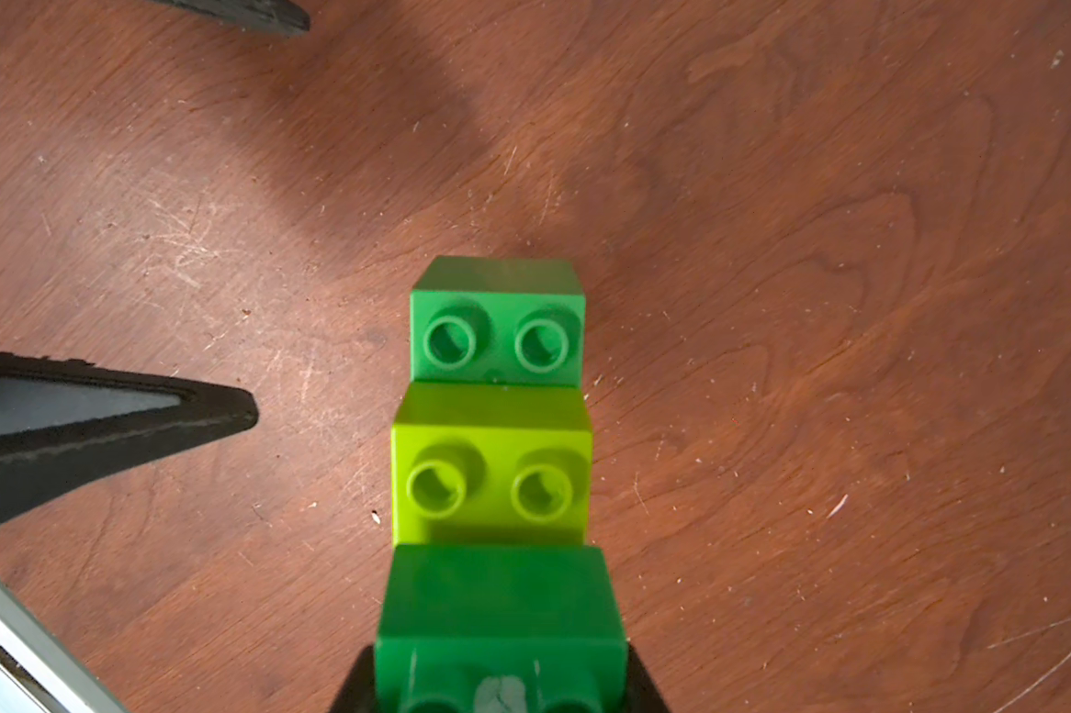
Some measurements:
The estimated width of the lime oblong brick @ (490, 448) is 0.031 m.
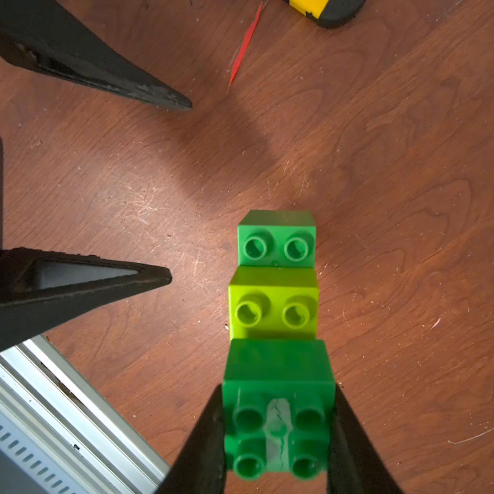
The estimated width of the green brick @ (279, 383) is 0.031 m.
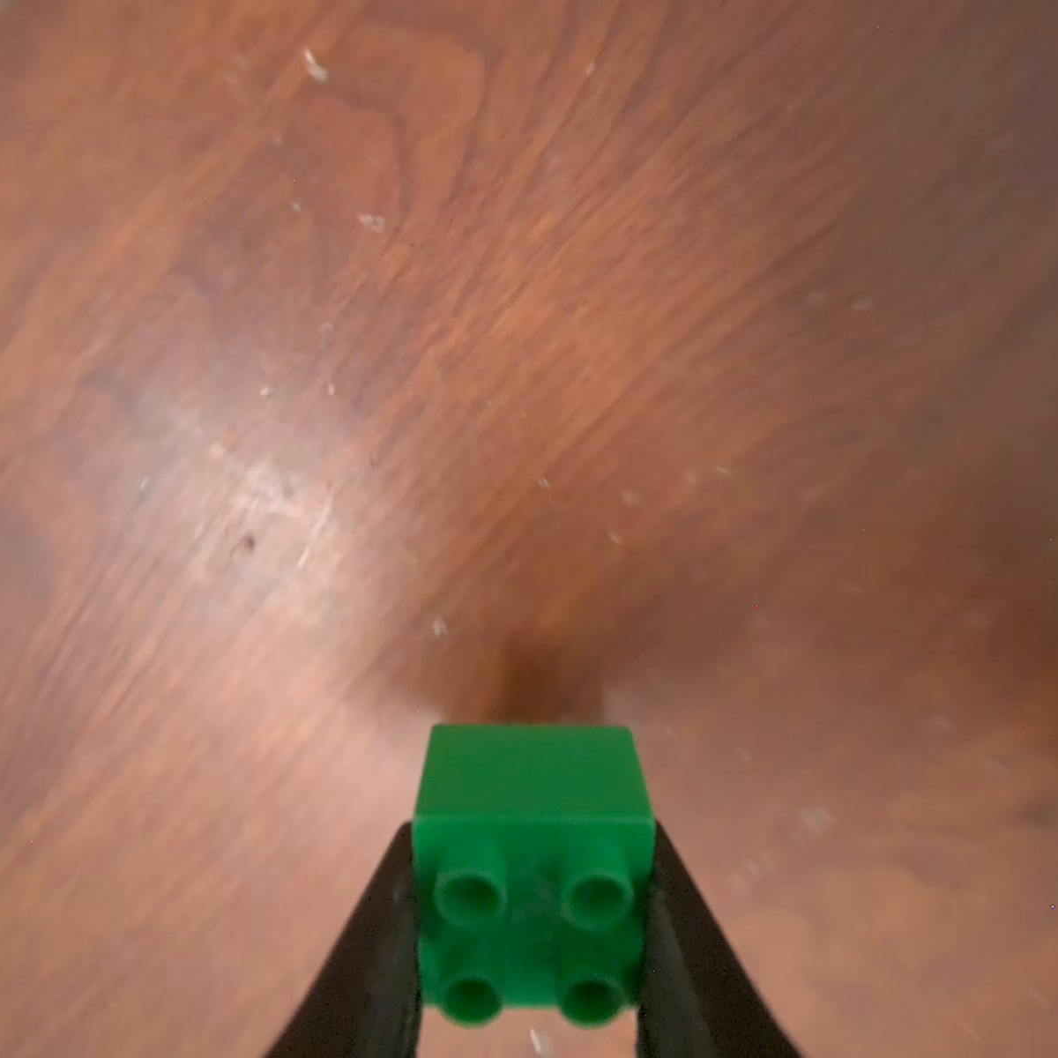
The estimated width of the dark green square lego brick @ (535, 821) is 0.033 m.
